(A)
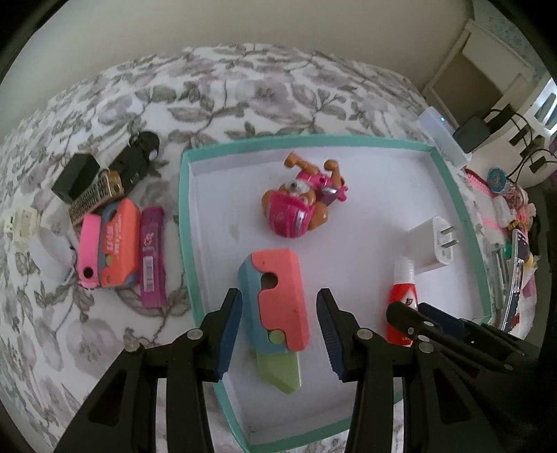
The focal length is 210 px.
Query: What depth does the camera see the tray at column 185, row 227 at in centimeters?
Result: 13.2
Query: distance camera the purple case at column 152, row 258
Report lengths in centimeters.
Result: 13.9
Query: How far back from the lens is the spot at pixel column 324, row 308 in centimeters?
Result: 10.2
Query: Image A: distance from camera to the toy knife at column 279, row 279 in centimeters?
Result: 13.4
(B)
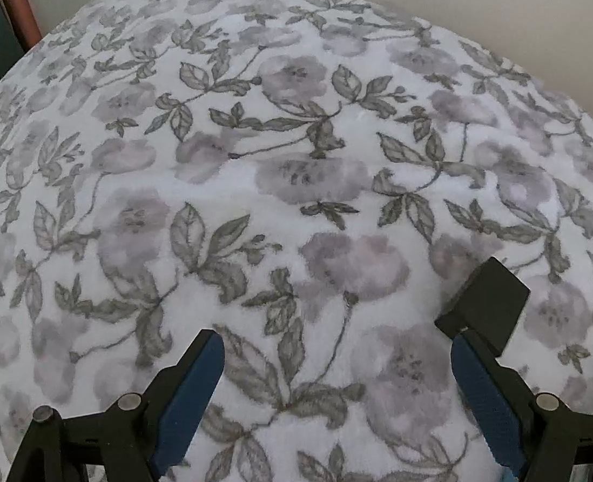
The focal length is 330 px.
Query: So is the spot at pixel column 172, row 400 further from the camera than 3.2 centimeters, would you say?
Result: Yep
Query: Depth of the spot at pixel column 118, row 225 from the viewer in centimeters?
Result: 21.8
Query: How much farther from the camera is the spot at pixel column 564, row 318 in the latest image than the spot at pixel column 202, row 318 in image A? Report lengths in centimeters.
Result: 6.1
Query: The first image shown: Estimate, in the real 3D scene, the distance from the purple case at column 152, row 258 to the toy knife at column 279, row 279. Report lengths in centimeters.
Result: 9.4
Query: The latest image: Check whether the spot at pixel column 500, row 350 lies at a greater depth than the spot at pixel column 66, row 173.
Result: Nope
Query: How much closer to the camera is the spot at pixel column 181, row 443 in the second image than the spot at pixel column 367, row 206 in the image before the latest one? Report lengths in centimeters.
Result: 11.3
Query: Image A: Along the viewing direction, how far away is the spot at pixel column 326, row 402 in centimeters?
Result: 13.0
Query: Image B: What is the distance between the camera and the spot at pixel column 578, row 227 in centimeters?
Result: 20.7
